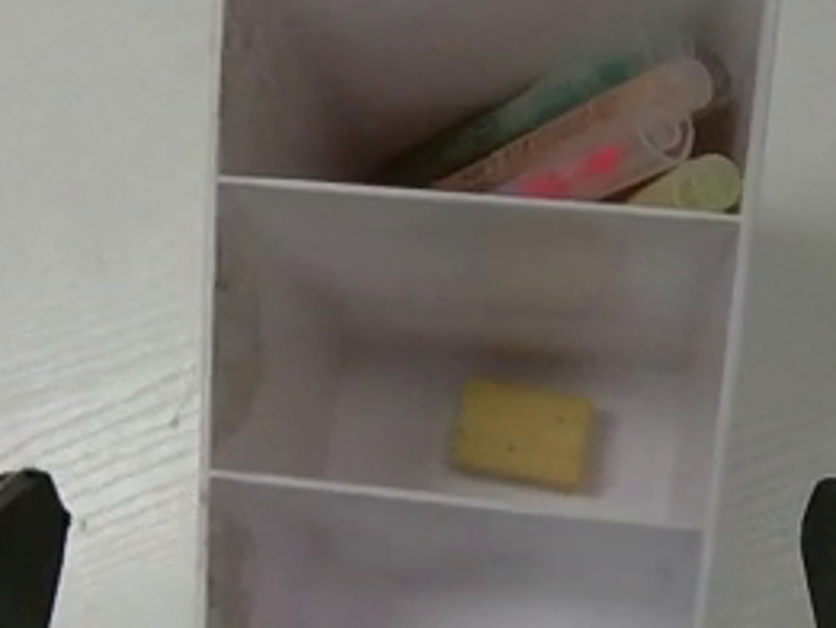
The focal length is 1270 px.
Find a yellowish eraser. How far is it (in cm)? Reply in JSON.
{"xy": [517, 430], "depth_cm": 30.4}
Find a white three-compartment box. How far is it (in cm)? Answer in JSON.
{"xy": [405, 603], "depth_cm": 30.7}
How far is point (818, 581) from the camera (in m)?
0.144
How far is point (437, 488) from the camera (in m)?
0.317
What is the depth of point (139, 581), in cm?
32.2
